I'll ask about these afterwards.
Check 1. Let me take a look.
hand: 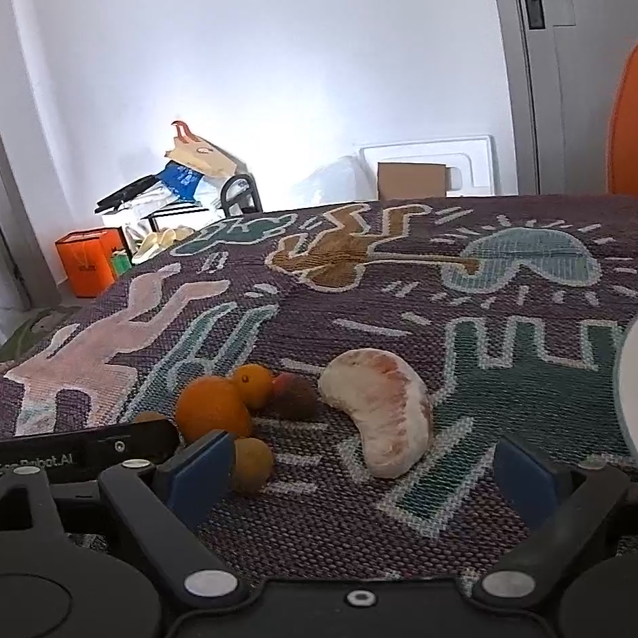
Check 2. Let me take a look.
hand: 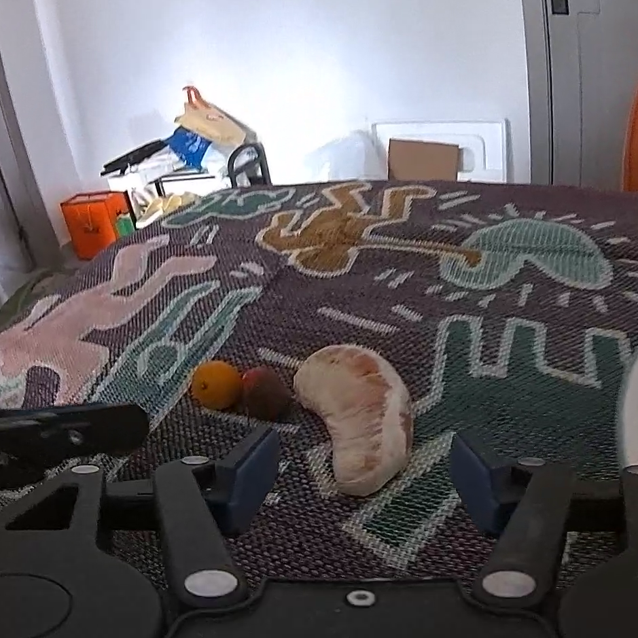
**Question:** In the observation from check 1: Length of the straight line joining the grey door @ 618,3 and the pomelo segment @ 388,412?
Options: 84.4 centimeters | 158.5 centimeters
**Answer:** 158.5 centimeters

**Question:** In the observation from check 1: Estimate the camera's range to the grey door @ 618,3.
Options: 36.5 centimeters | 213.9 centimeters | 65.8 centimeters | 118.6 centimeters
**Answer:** 118.6 centimeters

